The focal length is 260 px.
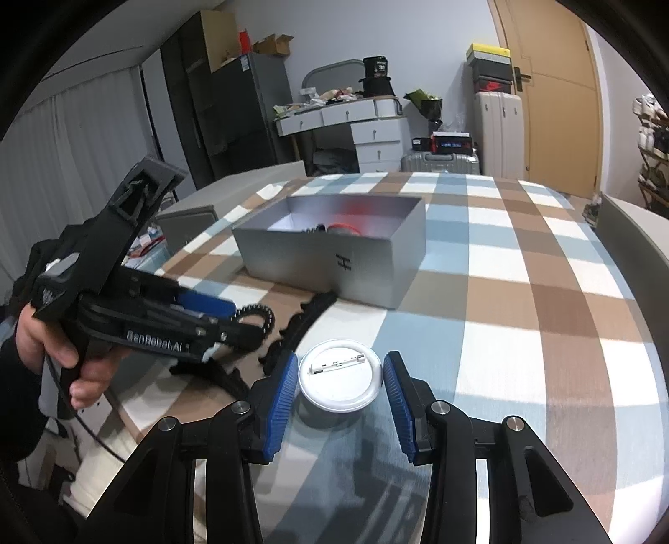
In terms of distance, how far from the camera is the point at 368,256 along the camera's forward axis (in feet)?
0.612

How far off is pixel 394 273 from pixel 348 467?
0.134m

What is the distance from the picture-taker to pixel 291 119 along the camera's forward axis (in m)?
1.632

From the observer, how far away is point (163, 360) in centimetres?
20.3

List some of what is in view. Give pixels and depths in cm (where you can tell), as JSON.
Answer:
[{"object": "wooden door", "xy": [556, 96]}, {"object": "white round pin badge", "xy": [341, 374], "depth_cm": 12.3}, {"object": "silver suitcase", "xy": [439, 161], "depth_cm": 125.5}]

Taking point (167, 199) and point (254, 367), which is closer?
point (254, 367)

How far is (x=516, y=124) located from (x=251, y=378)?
1.764 m

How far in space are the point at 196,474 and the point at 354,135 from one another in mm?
1883

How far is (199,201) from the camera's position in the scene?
23.37 inches

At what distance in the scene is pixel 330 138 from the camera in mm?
2017

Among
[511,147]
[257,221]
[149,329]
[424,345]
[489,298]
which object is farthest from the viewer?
[511,147]

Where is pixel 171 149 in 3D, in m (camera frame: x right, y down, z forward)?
(-2.004, -1.661, 2.206)

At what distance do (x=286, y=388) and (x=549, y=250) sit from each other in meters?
0.311

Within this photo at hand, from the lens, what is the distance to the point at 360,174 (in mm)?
613

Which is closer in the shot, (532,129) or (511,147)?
(511,147)

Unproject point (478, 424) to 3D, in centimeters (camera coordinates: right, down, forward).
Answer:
(4.4, 4.3, 6.6)

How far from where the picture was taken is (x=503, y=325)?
6.67 inches

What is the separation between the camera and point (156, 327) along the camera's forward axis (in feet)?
0.364
